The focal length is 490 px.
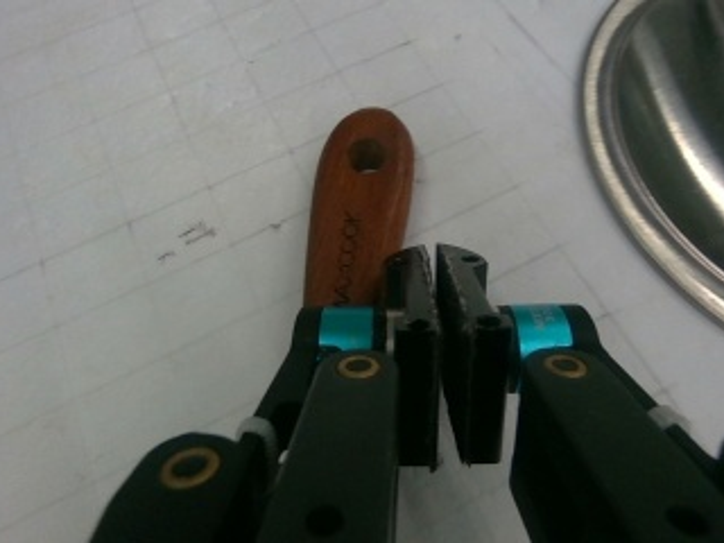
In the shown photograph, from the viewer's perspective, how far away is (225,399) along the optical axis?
0.113 meters

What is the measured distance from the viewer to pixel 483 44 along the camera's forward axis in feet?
0.484

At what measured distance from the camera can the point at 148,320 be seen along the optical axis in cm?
12.2

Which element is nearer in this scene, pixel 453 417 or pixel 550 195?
pixel 453 417

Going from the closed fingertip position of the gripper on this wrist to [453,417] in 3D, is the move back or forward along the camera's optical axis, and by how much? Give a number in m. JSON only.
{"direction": "back", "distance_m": 0.032}

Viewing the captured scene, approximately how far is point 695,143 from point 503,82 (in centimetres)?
5.3

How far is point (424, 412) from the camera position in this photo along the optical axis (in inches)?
2.88

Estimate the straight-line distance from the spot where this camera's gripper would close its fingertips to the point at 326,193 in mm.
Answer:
33

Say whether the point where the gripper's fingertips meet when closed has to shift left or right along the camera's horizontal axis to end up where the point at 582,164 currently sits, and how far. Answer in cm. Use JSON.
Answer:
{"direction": "right", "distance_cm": 4.6}

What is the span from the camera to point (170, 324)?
0.121m

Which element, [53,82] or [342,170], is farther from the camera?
[53,82]

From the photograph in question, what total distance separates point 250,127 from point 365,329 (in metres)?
0.087

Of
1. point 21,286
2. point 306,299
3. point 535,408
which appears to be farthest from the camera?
point 21,286

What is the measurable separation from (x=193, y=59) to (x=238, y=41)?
1.5 cm

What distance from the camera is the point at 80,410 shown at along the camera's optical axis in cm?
11.5

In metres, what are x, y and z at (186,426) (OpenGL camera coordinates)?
(-0.039, -0.035, -0.111)

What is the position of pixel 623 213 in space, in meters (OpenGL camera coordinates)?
(0.065, 0.014, -0.120)

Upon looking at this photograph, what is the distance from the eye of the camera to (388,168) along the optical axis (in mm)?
116

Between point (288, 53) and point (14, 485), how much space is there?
13.3 centimetres

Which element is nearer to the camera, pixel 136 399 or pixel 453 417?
pixel 453 417

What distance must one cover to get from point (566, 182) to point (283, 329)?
8.1cm

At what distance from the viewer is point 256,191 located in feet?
0.439

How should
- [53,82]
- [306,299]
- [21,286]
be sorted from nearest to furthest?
[306,299]
[21,286]
[53,82]

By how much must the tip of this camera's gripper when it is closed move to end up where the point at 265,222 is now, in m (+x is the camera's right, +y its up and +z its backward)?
(-0.038, 0.019, -0.018)

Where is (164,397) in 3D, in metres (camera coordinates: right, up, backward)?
(-0.045, -0.029, -0.114)

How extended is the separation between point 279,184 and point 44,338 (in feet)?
0.228

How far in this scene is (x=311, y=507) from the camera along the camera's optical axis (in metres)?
0.045
